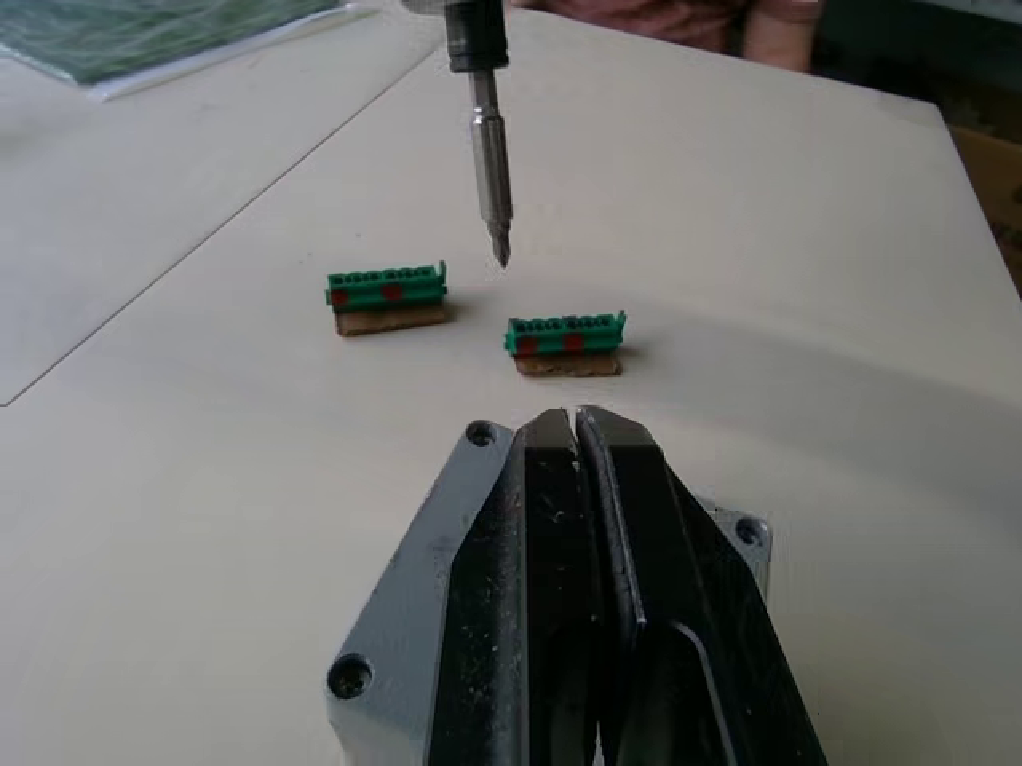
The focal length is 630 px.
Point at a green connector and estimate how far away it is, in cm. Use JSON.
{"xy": [412, 286], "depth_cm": 24.5}
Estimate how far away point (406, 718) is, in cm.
11.1
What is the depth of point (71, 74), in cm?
34.0
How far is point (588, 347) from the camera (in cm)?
24.4
